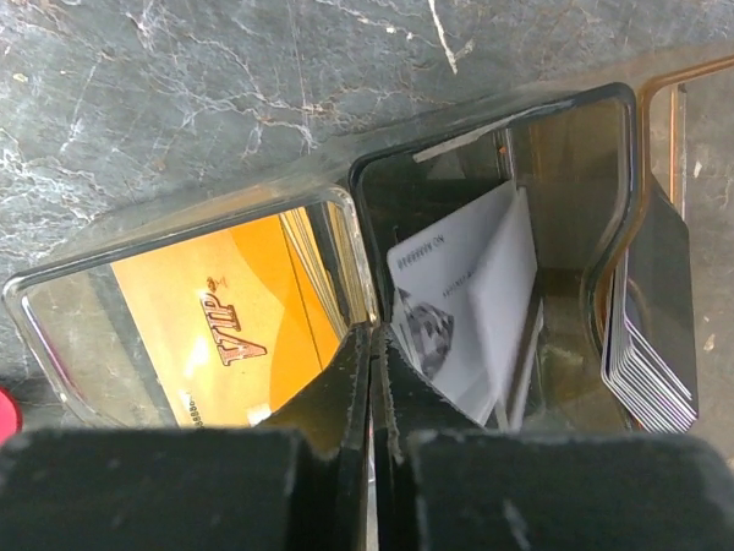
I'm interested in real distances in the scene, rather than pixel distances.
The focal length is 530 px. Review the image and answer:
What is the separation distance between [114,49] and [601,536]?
0.583 feet

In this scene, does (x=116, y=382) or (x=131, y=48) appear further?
(x=116, y=382)

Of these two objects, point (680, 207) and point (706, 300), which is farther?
point (706, 300)

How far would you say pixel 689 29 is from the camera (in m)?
0.205

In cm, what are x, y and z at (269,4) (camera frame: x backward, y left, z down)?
(-16.6, 3.0, -8.5)

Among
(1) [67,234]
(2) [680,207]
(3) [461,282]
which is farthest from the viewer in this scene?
(2) [680,207]

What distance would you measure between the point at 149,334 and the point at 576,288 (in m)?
0.156

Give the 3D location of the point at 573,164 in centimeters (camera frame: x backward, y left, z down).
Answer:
(-19.3, -7.6, -4.1)

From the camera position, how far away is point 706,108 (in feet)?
0.721

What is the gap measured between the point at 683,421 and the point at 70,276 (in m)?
0.214

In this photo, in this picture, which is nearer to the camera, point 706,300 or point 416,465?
point 416,465

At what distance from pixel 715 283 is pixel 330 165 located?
0.203m

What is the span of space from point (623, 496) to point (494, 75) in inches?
7.27

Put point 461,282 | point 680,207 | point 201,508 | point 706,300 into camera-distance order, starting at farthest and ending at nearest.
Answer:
point 706,300, point 680,207, point 461,282, point 201,508

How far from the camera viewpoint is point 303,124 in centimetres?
18.1

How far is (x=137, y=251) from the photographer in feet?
0.562

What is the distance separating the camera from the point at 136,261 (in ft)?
0.563

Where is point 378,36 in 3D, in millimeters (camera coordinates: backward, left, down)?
(-177, -4, -80)

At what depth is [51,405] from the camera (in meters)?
0.192

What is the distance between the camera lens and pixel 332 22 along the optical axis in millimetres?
172

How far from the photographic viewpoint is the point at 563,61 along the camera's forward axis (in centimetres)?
19.6

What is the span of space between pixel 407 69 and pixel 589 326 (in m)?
0.112

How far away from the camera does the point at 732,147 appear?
231 millimetres
